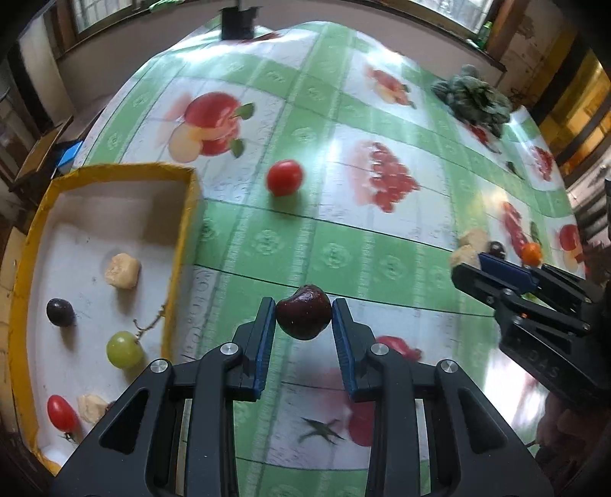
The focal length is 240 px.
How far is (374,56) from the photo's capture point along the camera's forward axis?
29.4cm

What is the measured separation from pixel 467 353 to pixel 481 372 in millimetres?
31

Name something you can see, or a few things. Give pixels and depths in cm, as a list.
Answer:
- dark cherry (303, 317): 10.9 cm

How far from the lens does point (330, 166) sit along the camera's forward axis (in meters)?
0.214

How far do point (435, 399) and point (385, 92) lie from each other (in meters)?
0.371

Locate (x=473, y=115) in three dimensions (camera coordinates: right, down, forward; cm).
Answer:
(30.4, -24.0, 28.6)

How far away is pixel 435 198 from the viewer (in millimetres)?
216

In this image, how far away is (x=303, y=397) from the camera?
13.7 cm

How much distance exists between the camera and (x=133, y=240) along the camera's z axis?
155 millimetres

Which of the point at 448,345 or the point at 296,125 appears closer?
the point at 448,345

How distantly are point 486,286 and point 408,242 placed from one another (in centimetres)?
8.7

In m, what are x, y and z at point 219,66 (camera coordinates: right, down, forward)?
(-0.097, -0.215, 0.202)

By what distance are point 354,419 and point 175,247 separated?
182mm

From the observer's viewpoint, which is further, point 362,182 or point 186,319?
point 362,182

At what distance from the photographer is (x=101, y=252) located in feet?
0.476

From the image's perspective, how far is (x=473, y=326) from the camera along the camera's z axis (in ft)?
0.550

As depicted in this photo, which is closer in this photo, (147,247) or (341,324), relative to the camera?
(341,324)

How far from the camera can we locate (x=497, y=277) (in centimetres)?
13.4
